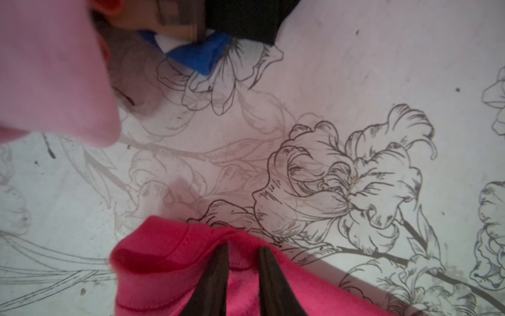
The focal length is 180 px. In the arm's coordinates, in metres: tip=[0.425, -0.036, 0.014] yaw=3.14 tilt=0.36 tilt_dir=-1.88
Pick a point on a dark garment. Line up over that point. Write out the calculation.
Dark garment: pixel (246, 19)
Going straight down, the gripper lands at: (245, 255)
Error right in the image: about -0.001 m
Error up in the image: about 0.103 m
Image right, in the arm's axes = (cos(yaw), sin(yaw)) = (cos(3.14), sin(3.14)) = (-1.000, 0.002)
Image up, in the arm's axes = (-sin(yaw), cos(yaw)) = (-0.002, -1.000)
Move = error right * image right + error up * image up = -0.001 * (-1.000, 0.002) + 0.103 * (-0.002, -1.000) = (0.001, -0.103) m
New position = tip + move = (0.425, -0.036) + (0.001, -0.103) = (0.426, -0.139) m
Distance to move = sqrt(0.001^2 + (-0.103)^2) = 0.103 m
Lined up already (within 0.02 m)? 0.103 >= 0.02, so no
